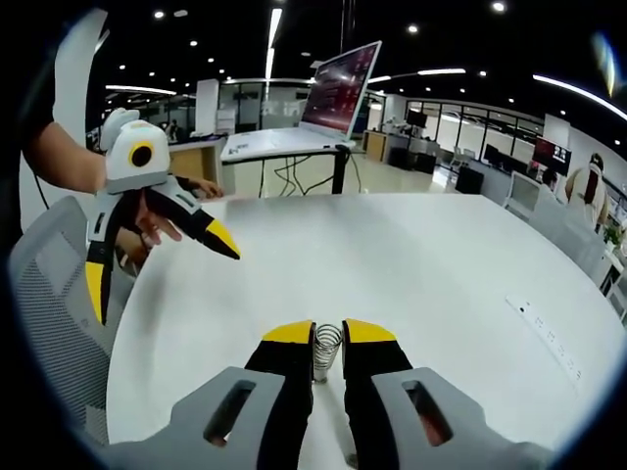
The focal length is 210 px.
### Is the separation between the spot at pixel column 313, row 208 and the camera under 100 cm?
yep

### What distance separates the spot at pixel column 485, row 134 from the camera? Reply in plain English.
That's 381 cm.

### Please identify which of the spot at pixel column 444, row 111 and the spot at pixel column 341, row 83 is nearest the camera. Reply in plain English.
The spot at pixel column 341, row 83 is in front.

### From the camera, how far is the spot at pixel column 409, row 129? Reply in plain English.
The spot at pixel column 409, row 129 sits about 454 cm away.

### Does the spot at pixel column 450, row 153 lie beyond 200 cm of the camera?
yep

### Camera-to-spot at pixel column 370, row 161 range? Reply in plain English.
Close to 496 cm.

